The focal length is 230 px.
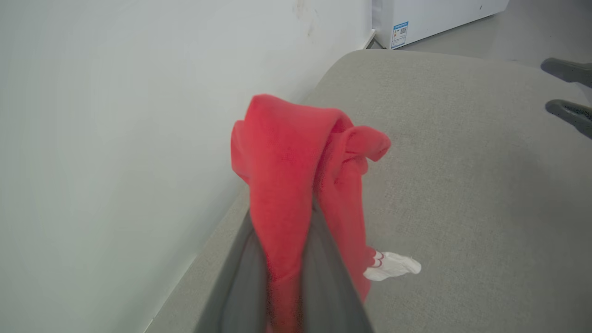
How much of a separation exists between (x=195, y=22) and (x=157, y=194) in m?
0.34

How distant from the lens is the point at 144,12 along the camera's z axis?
13.33 inches

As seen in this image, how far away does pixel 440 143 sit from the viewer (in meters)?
0.39

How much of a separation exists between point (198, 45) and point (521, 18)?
1.70 meters

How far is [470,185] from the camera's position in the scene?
339mm

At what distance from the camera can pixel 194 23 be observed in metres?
0.41

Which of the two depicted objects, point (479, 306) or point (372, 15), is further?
point (372, 15)

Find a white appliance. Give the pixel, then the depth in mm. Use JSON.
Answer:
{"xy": [430, 19], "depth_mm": 1097}

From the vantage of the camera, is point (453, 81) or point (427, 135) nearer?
point (427, 135)

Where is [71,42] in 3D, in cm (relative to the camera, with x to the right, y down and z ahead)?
(-29.8, -15.8, 28.3)

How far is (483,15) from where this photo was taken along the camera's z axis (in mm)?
1183

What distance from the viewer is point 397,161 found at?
0.39 m

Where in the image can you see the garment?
(281, 162)

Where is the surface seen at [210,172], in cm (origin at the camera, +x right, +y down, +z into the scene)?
(-20.9, 3.1, 55.4)

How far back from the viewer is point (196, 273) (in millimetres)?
362

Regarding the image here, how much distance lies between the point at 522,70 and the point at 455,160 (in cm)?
29.8

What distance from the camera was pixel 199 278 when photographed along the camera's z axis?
35.5 centimetres

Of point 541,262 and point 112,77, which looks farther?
point 112,77

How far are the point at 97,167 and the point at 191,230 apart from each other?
0.27m
